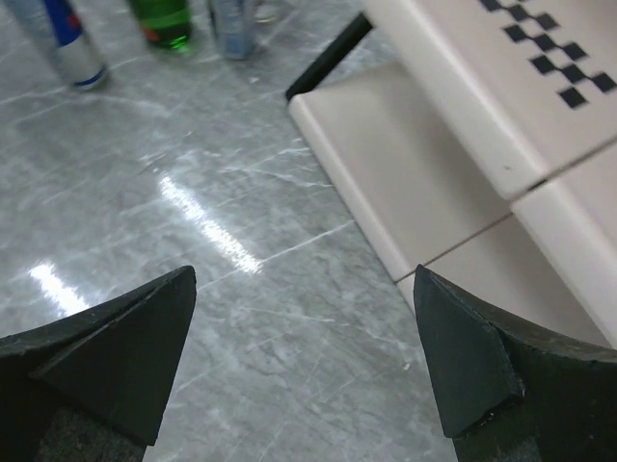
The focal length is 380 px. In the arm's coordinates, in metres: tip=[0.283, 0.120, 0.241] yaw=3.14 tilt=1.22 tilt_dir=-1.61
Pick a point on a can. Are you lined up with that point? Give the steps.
Can: pixel (50, 21)
Where the gripper would land if lowered straight down: (289, 329)
Error right in the image ≈ -0.228 m
Error up in the image ≈ 0.264 m
Image right, in the arm's axes = (cos(yaw), sin(yaw)) = (cos(3.14), sin(3.14)) = (-1.000, 0.002)
Image up, in the arm's axes = (-sin(yaw), cos(yaw)) = (-0.002, -1.000)
Move = error right × image right + error up × image up = -0.228 × (-1.000, 0.002) + 0.264 × (-0.002, -1.000) = (0.227, -0.264) m
Target = tip + move = (0.283, 0.120) + (0.227, -0.264) = (0.510, -0.144) m
Length of the move = √(0.227² + (-0.264)²) = 0.348 m
Lined up (within 0.02 m)? 0.348 ≥ 0.02, so no
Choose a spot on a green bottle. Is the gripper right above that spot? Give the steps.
Green bottle: pixel (164, 19)
Where the gripper would land if lowered straight down: (289, 329)
Error right in the image ≈ -0.149 m
Error up in the image ≈ 0.327 m
Image right, in the arm's axes = (cos(yaw), sin(yaw)) = (cos(3.14), sin(3.14)) = (-1.000, 0.002)
Image up, in the arm's axes = (-sin(yaw), cos(yaw)) = (-0.002, -1.000)
Move = error right × image right + error up × image up = -0.149 × (-1.000, 0.002) + 0.327 × (-0.002, -1.000) = (0.148, -0.327) m
Target = tip + move = (0.283, 0.120) + (0.148, -0.327) = (0.431, -0.207) m
Length of the move = √(0.148² + (-0.327)²) = 0.359 m
Lined up (within 0.02 m)? 0.359 ≥ 0.02, so no
